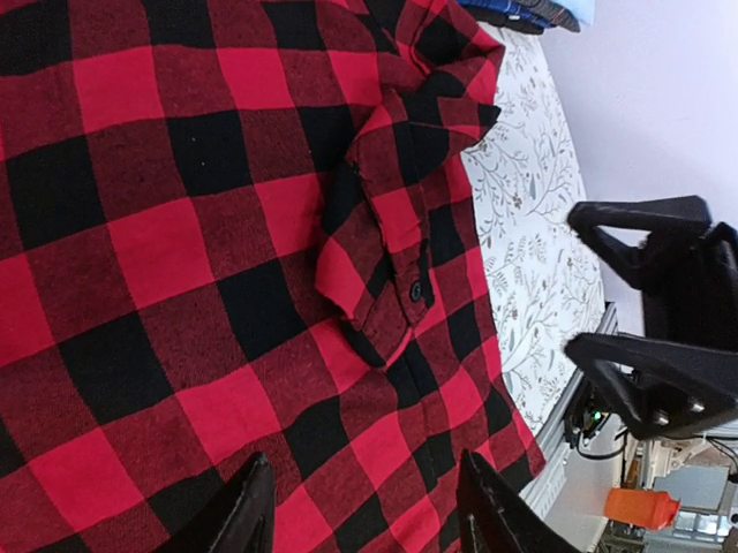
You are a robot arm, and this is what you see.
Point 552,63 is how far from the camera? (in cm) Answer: 55.6cm
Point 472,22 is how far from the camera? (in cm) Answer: 28.3cm
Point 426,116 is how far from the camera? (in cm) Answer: 24.6cm
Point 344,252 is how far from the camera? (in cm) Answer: 19.6cm
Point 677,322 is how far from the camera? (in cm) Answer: 16.2cm
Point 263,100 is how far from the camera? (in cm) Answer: 19.5cm
